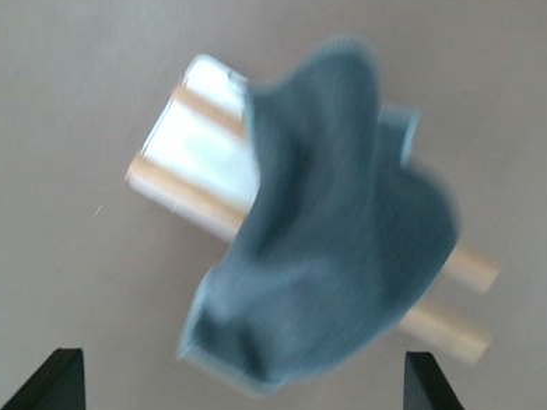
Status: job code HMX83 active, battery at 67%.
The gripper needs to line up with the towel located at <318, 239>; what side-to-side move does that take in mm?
29 millimetres right
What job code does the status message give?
HMX83
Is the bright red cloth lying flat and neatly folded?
The cloth is blue-grey rather than red, and it is crumpled.
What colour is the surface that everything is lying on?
Greyish brown
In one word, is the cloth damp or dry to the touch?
Unknown
